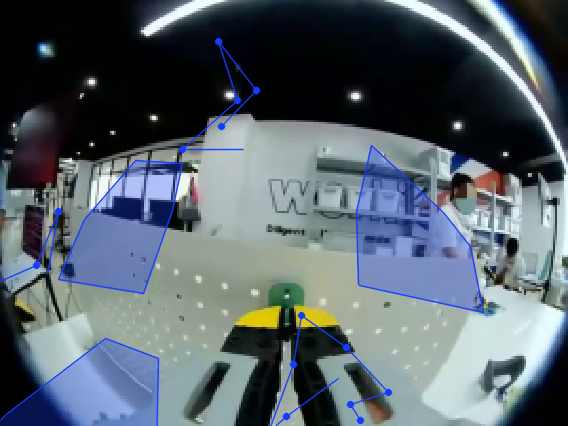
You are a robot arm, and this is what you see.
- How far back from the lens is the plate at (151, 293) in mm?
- About 154 mm
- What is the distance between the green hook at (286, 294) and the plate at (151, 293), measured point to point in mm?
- About 153 mm
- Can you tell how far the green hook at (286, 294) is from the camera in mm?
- About 127 mm
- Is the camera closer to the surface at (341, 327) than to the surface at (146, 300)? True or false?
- True
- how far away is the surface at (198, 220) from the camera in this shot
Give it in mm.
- About 2492 mm
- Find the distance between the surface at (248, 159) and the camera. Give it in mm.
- About 2592 mm
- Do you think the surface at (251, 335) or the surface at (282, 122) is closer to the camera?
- The surface at (251, 335)
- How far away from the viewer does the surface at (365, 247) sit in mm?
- About 2356 mm
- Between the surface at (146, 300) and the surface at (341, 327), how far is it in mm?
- About 207 mm
